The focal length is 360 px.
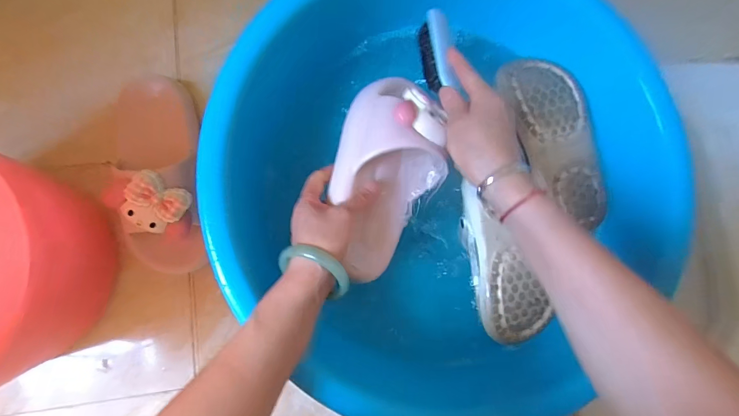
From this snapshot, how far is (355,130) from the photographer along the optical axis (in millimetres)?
393

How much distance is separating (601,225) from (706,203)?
346 millimetres

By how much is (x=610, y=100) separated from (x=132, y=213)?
1.825 ft

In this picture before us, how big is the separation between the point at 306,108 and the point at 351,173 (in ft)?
0.373

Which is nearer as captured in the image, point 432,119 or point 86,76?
point 432,119

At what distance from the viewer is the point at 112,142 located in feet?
1.533

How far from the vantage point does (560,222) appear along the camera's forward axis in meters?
0.267

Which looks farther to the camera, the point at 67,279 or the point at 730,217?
the point at 730,217

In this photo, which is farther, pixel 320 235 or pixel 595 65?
pixel 595 65

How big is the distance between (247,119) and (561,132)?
358 mm

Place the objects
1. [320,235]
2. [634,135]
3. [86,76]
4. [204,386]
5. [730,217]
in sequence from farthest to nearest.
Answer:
[730,217] > [86,76] > [634,135] > [320,235] > [204,386]

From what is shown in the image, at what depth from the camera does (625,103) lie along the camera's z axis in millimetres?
412

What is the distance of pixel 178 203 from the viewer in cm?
38.8

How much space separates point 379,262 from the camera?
15.57 inches

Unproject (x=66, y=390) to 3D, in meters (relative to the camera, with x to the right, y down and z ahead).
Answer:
(-0.372, 0.224, 0.439)

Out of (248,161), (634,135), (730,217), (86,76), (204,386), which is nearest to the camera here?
(204,386)

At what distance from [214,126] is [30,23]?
410 mm

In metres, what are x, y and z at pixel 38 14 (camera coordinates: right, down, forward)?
(-0.459, -0.268, 0.496)

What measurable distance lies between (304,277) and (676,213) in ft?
1.285

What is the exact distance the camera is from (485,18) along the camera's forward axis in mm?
456

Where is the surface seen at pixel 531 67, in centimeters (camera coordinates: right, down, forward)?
(19.5, -16.9, 43.1)

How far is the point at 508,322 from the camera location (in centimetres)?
40.5

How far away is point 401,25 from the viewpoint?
468 millimetres
